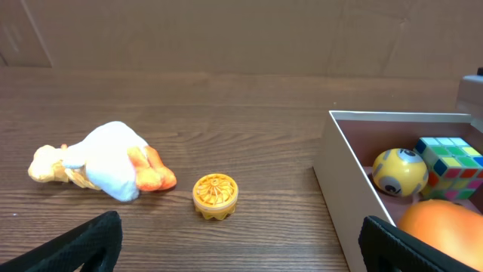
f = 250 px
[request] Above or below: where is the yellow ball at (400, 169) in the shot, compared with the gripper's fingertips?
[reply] above
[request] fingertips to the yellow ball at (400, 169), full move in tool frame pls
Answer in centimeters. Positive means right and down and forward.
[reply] [18.0, 8.3, 16.2]
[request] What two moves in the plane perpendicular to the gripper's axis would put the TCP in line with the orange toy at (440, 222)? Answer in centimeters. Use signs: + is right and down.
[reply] [14.6, 6.2]
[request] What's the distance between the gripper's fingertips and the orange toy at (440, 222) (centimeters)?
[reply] 17.0
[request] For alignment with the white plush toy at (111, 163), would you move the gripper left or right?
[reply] left
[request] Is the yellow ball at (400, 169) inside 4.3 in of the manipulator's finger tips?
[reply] no
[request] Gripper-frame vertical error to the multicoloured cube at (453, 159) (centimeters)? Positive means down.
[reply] 7.6
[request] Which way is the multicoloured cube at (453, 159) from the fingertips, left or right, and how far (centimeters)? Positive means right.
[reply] 24.8
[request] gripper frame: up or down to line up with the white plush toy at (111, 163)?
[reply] down
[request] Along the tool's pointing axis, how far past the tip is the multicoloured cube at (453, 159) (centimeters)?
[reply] 17.3
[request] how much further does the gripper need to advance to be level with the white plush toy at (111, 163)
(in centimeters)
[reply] 14.5
